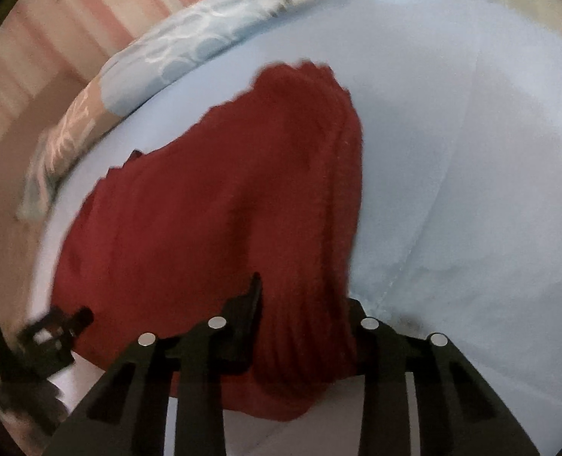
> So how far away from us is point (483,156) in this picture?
11.4 cm
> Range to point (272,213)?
13.6 cm
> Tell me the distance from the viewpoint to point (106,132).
55.6 cm
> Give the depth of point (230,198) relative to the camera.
14.8 cm
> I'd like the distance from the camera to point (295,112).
16.0 cm
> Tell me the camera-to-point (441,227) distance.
11.4 cm
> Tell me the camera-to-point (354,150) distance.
13.7 cm
